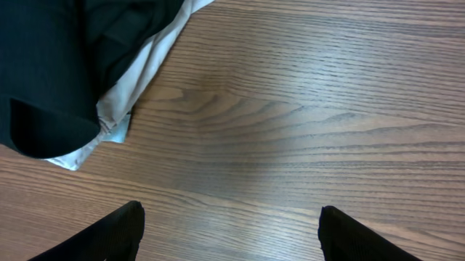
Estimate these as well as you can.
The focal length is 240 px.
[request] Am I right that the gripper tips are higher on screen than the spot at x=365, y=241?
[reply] Yes.
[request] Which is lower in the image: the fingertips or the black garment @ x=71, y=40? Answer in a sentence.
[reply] In the image, the fingertips appear lower than the black garment @ x=71, y=40.
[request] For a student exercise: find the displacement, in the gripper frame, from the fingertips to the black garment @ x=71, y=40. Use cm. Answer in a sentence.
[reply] Seen from the gripper's frame, the fingertips reach the black garment @ x=71, y=40 by moving 9.8 centimetres to the left, 5.9 centimetres up and 8.1 centimetres forward.
